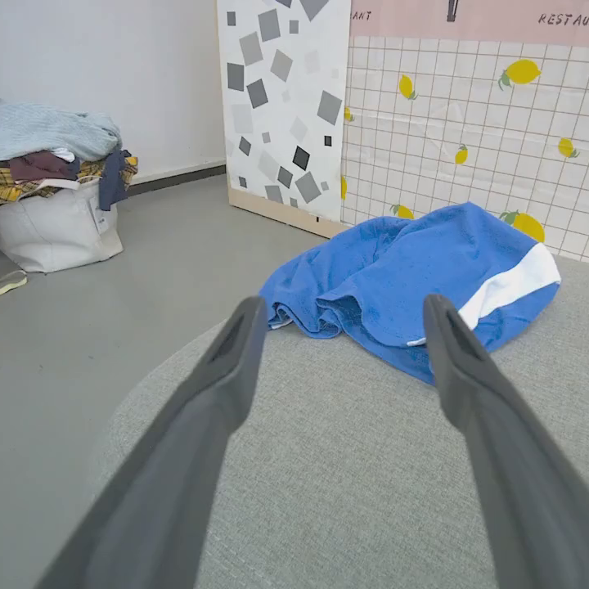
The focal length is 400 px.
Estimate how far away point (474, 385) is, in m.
0.078
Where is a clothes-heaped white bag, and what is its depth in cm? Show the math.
Pixel: (53, 232)
Opposite edges: (1, 250), (116, 212)
Apparent size = √((116 − 1)² + (250 − 212)²) = 121 px
Actual size ≈ 34.4 cm
Distance from the camera = focal length × actual size / apparent size = 400 × 34.4 / 121 = 113.7 cm
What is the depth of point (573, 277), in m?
0.441
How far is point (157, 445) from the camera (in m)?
0.066
